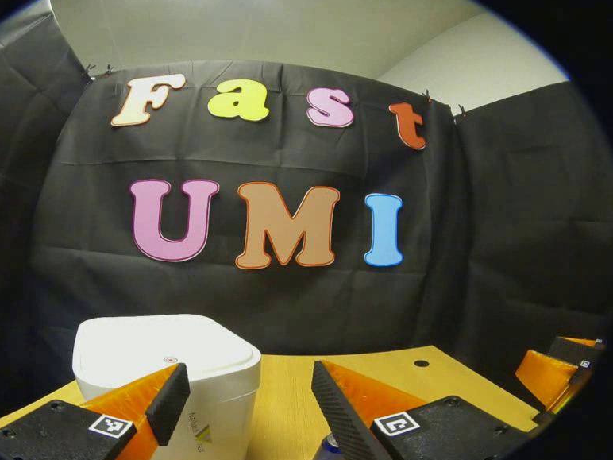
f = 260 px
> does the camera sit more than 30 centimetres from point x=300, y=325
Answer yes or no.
Yes.
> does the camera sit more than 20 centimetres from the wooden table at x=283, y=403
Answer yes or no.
Yes.
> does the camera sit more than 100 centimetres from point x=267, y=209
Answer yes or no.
No.
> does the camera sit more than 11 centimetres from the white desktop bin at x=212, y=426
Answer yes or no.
Yes.
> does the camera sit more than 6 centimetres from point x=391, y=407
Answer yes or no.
Yes.
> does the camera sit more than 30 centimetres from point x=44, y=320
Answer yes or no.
Yes.
